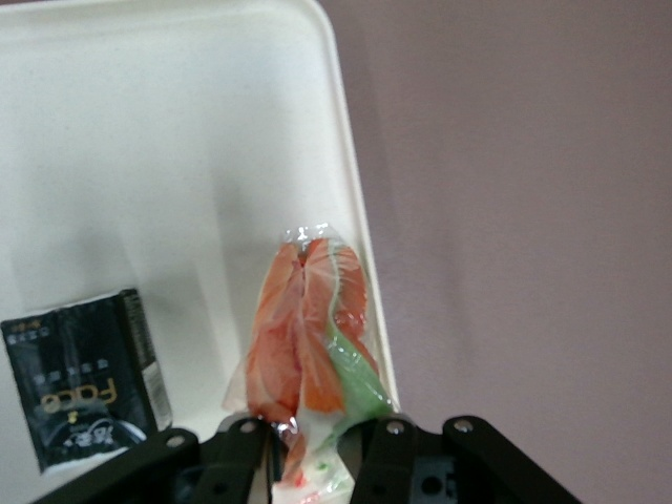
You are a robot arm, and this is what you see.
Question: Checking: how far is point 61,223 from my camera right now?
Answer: 20.2 centimetres

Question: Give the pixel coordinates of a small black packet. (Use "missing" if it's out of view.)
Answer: 86,378

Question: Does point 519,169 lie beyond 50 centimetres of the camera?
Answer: No

